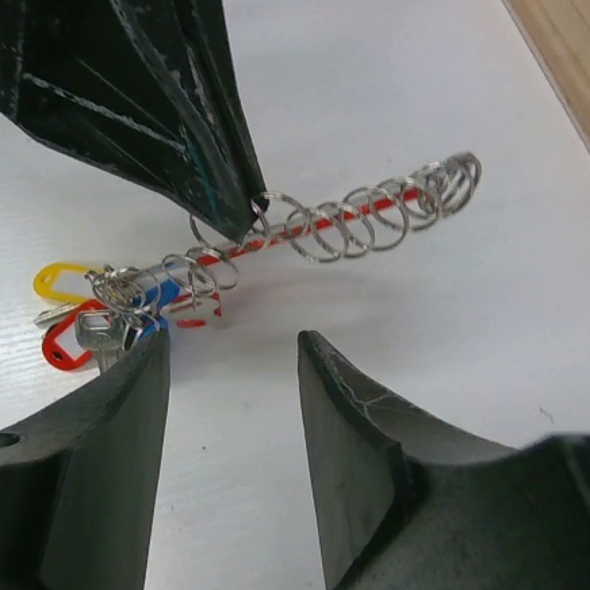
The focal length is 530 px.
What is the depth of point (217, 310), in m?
0.277
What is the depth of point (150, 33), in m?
0.121
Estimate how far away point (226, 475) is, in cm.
25.1
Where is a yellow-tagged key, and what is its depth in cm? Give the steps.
Position in the image: (61, 282)
Edge pixels: (66, 302), (69, 263)
Apparent span = √((69 - 66)² + (302 - 263)²) = 39 px
Real span ≈ 2.1 cm
Depth = focal length · real span / apparent span = 530 · 2.1 / 39 = 28.5 cm
